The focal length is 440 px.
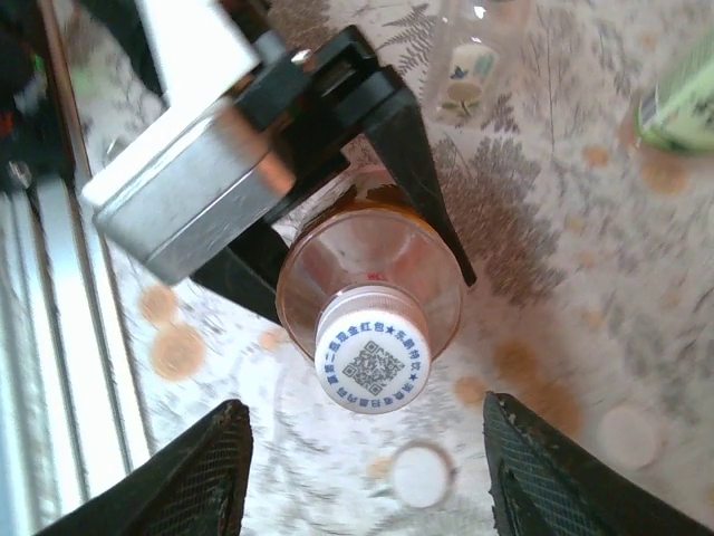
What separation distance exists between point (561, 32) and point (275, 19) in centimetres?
26.3

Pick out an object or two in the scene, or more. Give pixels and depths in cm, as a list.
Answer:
- white cap [373, 363]: 10.8 cm

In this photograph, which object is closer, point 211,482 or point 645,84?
point 211,482

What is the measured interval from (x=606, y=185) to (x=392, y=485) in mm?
283

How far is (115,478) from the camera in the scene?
28.6 cm

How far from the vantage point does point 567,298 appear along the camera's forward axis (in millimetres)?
323

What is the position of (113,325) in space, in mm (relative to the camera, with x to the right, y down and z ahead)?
(-179, 39, 315)

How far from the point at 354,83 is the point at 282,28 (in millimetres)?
299

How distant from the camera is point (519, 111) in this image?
14.52 inches

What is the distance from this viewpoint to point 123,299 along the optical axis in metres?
0.322

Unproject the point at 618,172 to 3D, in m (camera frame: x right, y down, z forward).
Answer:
(0.213, -0.081, 0.352)

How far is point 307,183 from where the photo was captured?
191mm

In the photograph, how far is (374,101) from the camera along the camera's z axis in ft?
0.466

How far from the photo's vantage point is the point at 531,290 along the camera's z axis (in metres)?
0.324

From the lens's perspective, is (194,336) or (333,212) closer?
(333,212)

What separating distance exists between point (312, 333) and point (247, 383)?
17.7 cm

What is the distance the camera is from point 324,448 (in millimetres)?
293

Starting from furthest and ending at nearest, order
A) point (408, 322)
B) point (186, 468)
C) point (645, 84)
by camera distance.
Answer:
point (645, 84), point (408, 322), point (186, 468)
